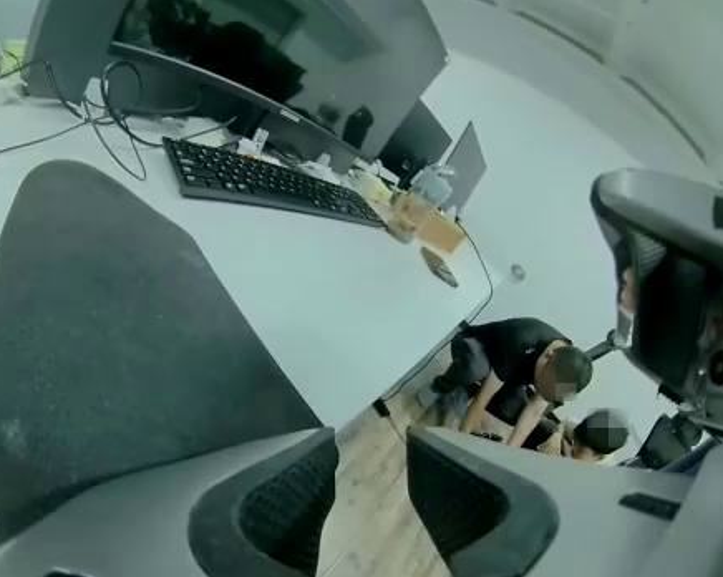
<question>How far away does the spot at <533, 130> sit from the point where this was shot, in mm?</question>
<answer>2052 mm.</answer>
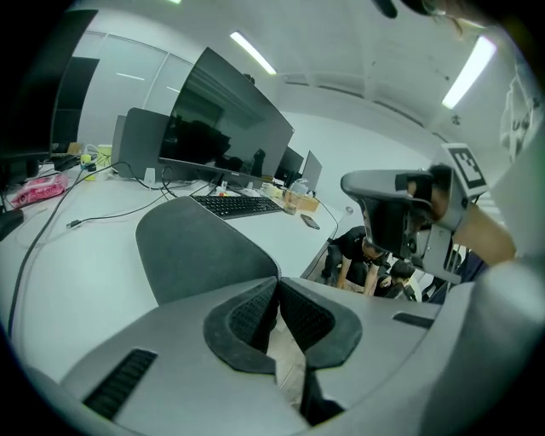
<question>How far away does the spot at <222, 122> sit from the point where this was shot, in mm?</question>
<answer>354 mm.</answer>
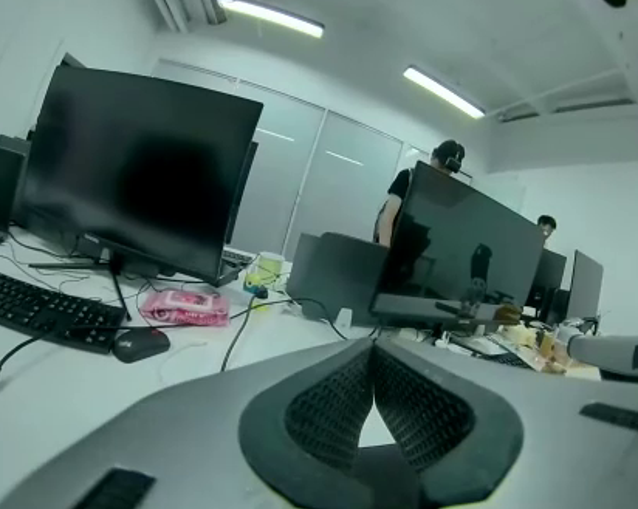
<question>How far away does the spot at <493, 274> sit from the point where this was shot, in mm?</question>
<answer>552 mm.</answer>
